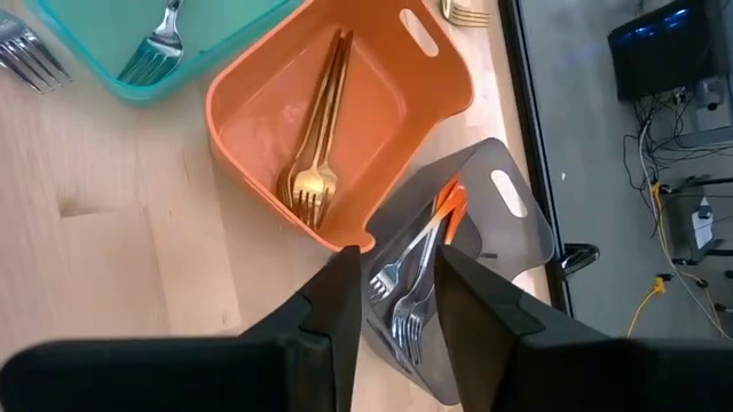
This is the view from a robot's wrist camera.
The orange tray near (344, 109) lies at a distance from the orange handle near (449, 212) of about 147 millimeters.
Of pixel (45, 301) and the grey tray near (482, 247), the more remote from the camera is the grey tray near (482, 247).
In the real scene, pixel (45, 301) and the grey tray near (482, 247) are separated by 378 millimeters, point to point.
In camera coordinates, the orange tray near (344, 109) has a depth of 337 millimeters.
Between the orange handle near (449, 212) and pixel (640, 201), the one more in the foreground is the orange handle near (449, 212).
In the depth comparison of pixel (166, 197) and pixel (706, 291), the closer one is pixel (166, 197).
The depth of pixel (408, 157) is 315 millimeters.
